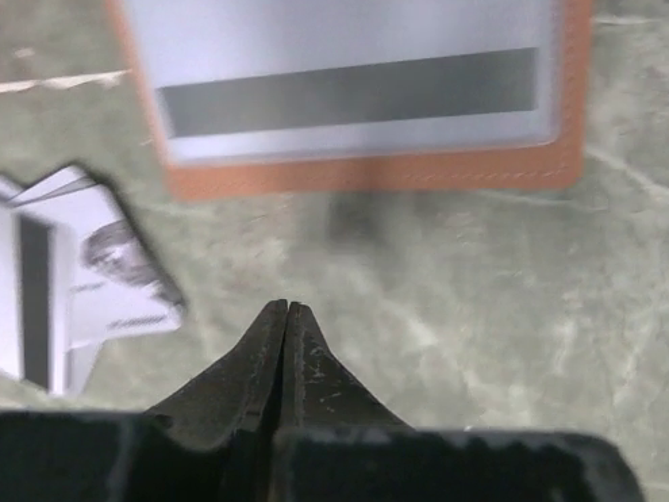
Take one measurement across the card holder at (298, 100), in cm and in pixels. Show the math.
True size ≈ 10.8 cm
Edges: (127, 58), (588, 58)
Apparent size = 588 - 127 = 461 px
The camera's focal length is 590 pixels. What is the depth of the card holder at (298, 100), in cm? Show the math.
Depth = focal length * true size / apparent size = 590 * 10.8 / 461 = 13.8 cm
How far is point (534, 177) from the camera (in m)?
0.14
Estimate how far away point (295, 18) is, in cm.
13.1
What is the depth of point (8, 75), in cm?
16.0
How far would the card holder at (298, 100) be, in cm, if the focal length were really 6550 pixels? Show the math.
Depth = focal length * true size / apparent size = 6550 * 10.8 / 461 = 153.4 cm
